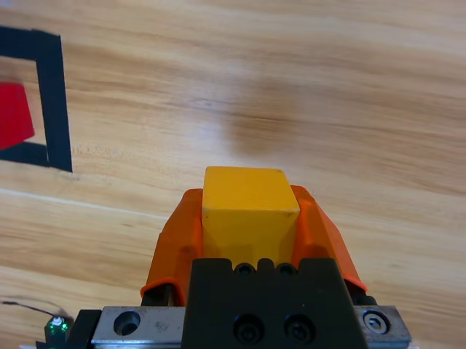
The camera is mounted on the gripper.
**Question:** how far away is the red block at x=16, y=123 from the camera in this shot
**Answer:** Approx. 20.4 cm

